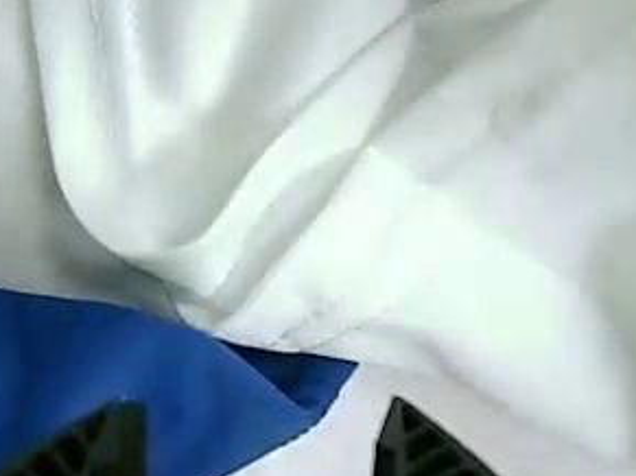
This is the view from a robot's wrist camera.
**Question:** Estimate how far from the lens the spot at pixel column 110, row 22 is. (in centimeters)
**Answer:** Somewhere near 15 cm.

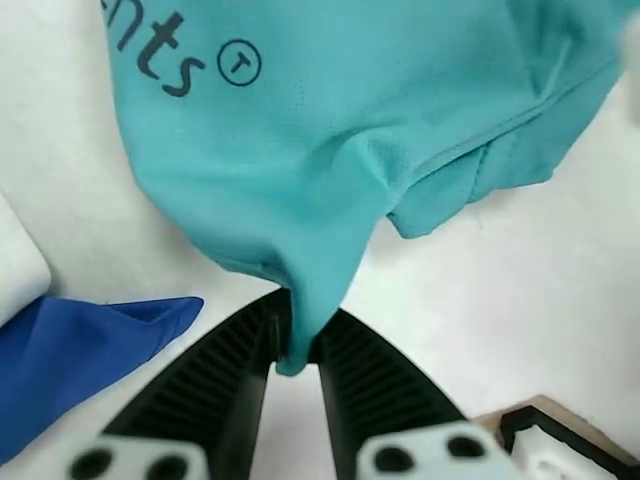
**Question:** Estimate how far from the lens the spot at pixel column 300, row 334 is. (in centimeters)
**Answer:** Somewhere near 12 cm.

